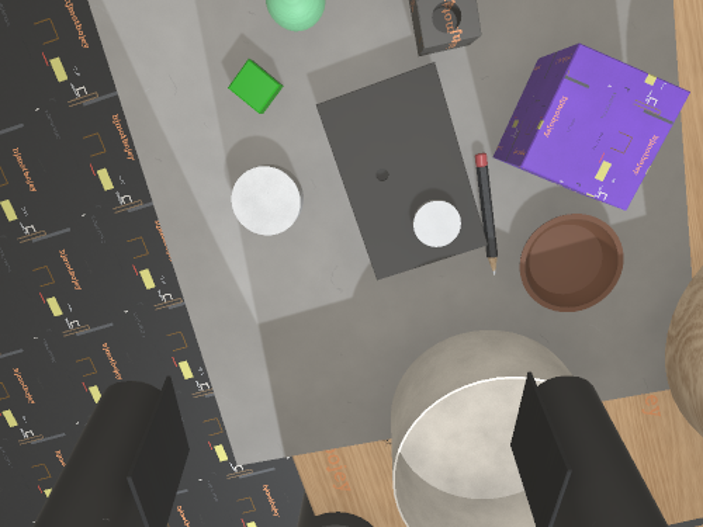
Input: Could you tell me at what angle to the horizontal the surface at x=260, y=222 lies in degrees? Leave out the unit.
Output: 0
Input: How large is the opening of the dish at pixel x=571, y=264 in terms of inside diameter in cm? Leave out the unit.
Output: 7.4
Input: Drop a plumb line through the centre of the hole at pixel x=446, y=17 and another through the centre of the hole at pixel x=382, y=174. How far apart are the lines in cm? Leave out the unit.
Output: 11.5
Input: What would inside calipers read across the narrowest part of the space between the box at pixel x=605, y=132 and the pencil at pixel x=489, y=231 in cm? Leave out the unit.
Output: 0.5
